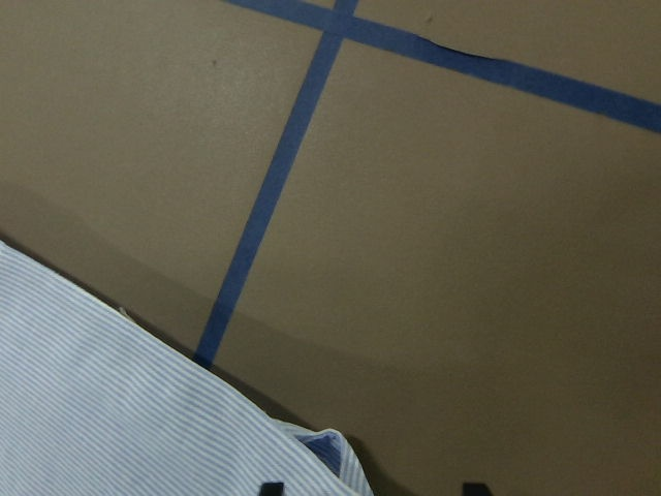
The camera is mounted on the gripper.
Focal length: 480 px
At what distance from the camera does the point at <339, 293> appear in millimeters? No need to be exact. Digits only.
Answer: 201
What's the length of the vector from the point at <546, 215> to the point at <483, 166> in millimeters? No need to be exact. Digits only.
Answer: 30
Range to the point at <322, 426> in millimeters? No need to be exact. Digits only.
Answer: 199
